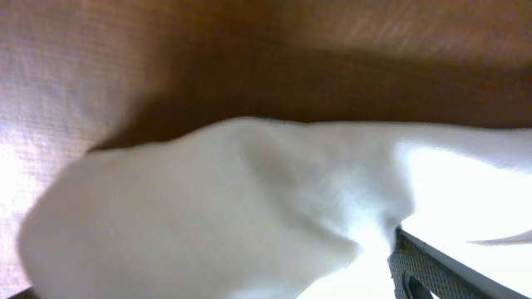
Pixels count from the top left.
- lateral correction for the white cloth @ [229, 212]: left
